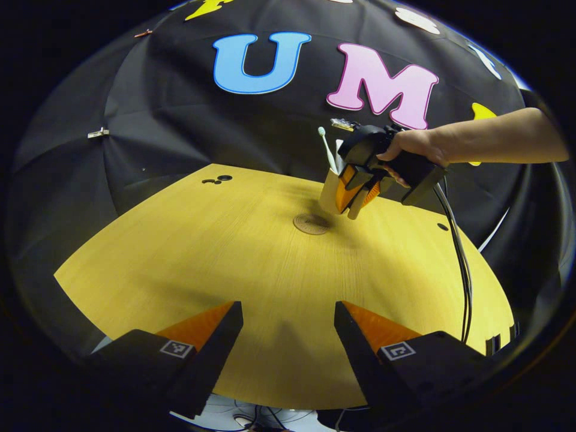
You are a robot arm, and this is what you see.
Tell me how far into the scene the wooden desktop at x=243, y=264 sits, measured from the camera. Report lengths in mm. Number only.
312
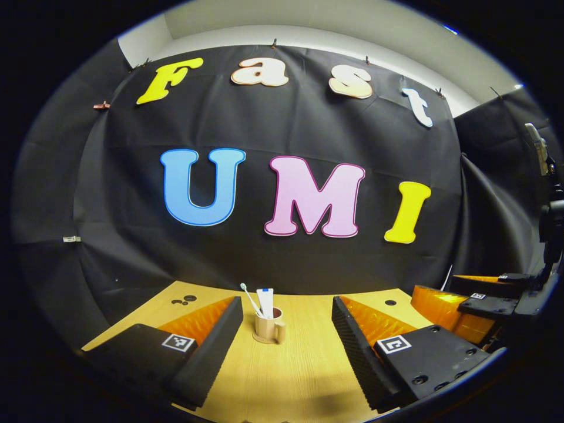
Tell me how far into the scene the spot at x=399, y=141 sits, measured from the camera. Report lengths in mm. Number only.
639
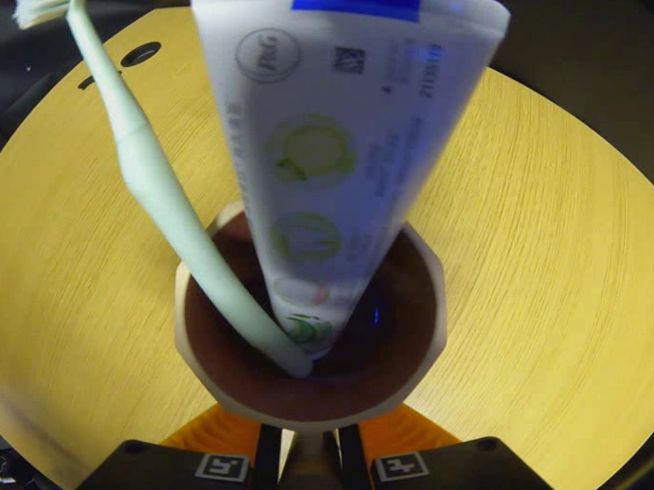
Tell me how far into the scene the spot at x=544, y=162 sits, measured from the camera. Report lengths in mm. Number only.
207
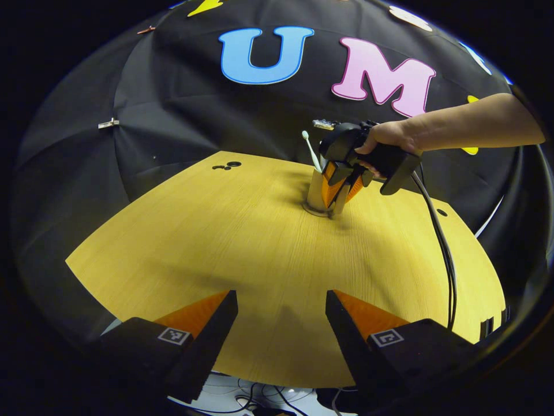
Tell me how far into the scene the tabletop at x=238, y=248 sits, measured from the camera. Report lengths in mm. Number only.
307
